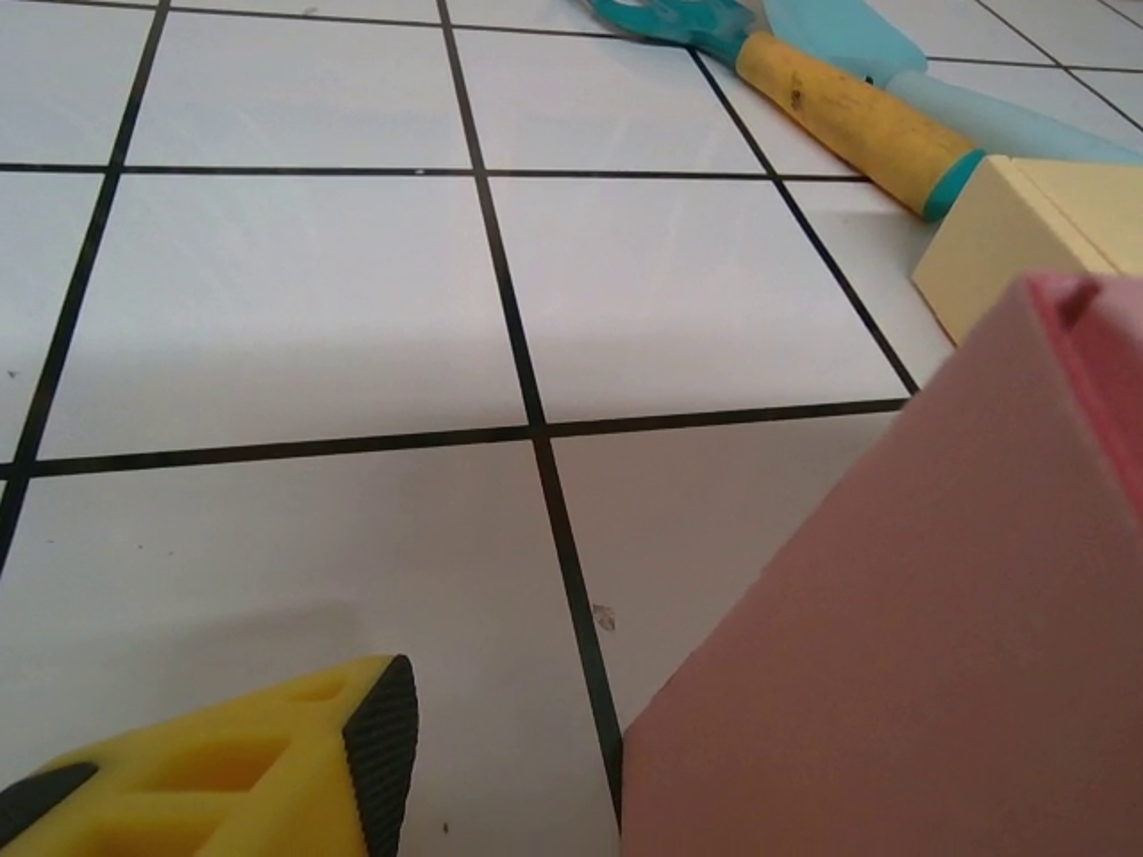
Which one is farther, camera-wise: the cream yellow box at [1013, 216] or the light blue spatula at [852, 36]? the light blue spatula
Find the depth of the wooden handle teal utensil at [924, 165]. 22.2 cm
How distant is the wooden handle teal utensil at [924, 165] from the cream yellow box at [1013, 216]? 6.1 cm
